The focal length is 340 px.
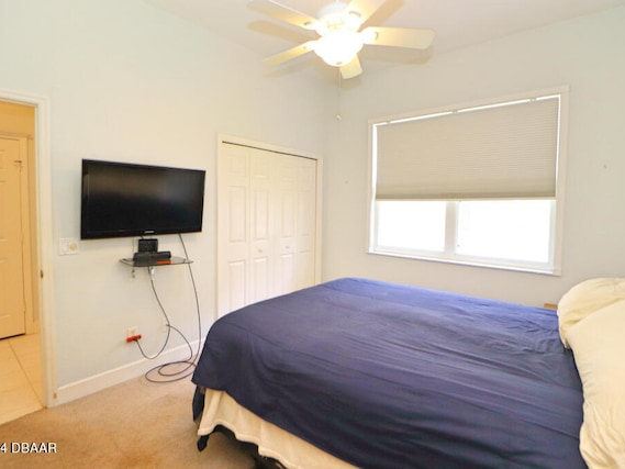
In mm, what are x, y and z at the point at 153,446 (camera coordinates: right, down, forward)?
(-918, 1224, 1966)

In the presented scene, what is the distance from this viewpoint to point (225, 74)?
3254 millimetres

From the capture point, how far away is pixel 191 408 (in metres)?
2.34

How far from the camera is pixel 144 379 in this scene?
2746 mm

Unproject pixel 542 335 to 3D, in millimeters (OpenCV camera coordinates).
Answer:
(1230, 541, 1805)

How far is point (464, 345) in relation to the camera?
5.44 ft

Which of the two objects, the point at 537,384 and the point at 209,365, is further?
the point at 209,365

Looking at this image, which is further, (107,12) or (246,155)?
(246,155)

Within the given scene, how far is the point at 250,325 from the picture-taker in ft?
6.14

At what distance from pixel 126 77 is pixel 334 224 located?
2709 mm

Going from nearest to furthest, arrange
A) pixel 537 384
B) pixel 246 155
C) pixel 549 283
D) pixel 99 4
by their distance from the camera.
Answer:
pixel 537 384, pixel 99 4, pixel 549 283, pixel 246 155

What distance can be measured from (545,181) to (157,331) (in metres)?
3.61

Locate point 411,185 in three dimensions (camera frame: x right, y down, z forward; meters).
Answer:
(1.09, -0.54, 3.71)

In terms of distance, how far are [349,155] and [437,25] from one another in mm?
1645

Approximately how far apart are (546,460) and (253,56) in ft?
12.3

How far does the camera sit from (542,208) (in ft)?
10.0

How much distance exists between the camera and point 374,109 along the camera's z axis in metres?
3.95

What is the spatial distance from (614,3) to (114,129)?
12.8ft

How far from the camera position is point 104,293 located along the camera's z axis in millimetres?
2592

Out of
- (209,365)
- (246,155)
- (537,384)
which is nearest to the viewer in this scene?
(537,384)

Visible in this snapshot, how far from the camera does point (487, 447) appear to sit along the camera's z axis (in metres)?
1.05

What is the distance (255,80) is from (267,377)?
299cm
